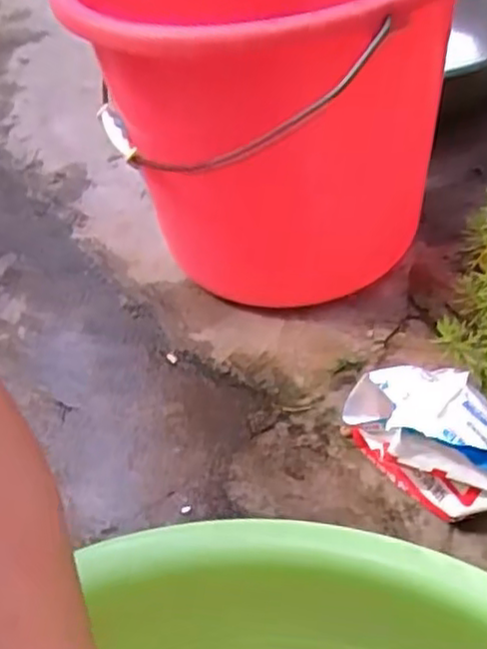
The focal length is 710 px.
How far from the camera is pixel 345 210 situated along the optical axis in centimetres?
66.2

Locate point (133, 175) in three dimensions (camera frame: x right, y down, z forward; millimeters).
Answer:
(-143, -193, 909)

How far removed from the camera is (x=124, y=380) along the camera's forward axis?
2.257ft

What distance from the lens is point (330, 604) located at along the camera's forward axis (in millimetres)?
366

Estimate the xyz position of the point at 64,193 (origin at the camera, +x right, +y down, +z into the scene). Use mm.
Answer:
(-237, -173, 926)

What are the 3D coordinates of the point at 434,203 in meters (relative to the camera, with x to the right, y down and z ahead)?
(0.217, -0.138, 0.811)

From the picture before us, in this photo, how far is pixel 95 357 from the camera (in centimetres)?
71.3

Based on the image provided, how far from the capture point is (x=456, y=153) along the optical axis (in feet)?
2.79

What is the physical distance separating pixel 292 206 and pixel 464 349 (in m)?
0.20

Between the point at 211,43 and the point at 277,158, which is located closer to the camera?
the point at 211,43

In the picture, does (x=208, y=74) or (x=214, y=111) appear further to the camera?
(x=214, y=111)

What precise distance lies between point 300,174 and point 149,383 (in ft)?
0.81

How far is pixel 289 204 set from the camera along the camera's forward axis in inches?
25.38

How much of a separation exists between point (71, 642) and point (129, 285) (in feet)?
1.85

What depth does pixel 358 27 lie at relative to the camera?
45.4 cm

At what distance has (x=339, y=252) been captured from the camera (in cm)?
72.3

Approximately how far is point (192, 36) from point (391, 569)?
1.139 feet

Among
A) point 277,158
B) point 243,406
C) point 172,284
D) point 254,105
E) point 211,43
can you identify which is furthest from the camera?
point 172,284

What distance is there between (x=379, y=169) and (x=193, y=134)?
16.8 cm

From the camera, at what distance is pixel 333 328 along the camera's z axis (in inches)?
28.04

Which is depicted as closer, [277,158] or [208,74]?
[208,74]

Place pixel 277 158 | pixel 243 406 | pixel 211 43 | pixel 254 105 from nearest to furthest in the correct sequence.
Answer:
pixel 211 43, pixel 254 105, pixel 277 158, pixel 243 406

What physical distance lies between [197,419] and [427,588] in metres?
0.33
